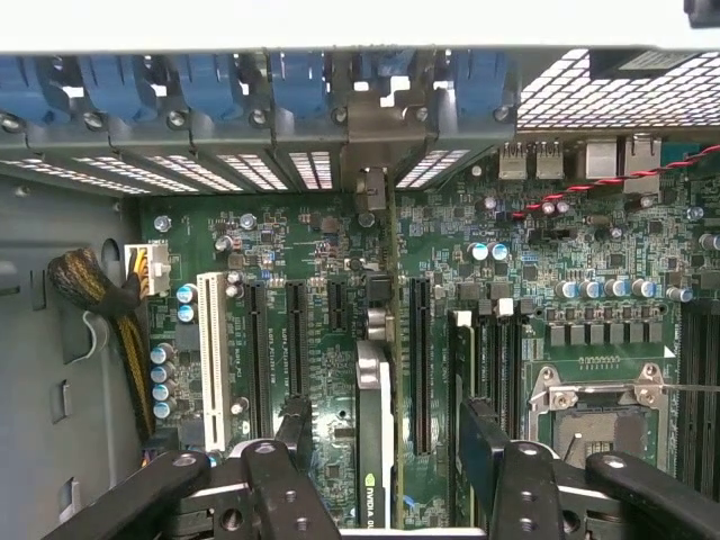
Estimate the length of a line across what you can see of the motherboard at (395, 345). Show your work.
Actual size ≈ 27.1 cm
Endpoints: (153, 360), (680, 328)
Size in the image = √((680 − 153)² + (360 − 328)²) = 528 px
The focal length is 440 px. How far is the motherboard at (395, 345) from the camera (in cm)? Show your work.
Depth = focal length × actual size / size in the image = 440 × 27.1 / 528 = 22.6 cm
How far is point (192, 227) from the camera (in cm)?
21.8
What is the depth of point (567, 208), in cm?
21.3
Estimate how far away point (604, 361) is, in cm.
23.0
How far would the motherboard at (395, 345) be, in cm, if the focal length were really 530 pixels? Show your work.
Depth = focal length × actual size / size in the image = 530 × 27.1 / 528 = 27.2 cm
